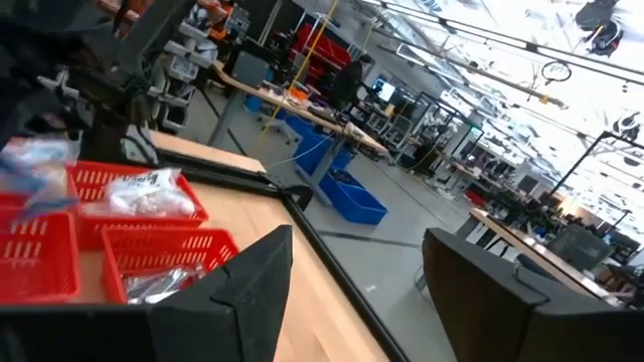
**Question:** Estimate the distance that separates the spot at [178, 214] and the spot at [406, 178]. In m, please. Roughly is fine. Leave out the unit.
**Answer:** 5.3

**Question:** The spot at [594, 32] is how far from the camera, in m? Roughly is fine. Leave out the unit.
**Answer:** 3.5

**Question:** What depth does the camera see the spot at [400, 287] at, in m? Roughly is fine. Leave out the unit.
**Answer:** 2.6

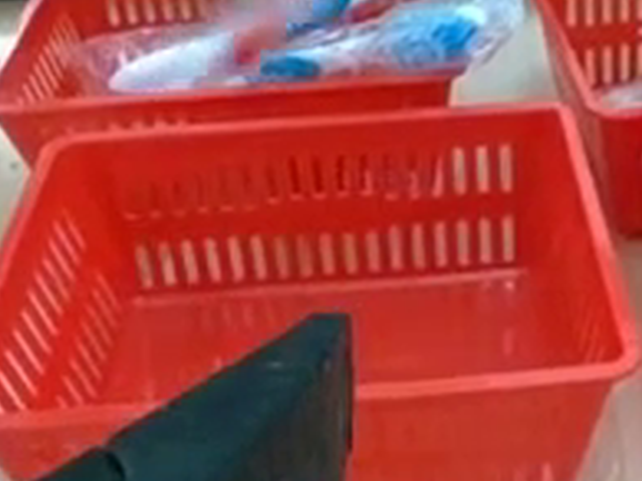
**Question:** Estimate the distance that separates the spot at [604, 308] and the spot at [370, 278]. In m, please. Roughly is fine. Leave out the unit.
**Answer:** 0.1

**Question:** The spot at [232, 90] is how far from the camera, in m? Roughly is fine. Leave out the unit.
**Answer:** 0.3

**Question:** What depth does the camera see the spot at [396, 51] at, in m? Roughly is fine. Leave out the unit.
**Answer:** 0.3

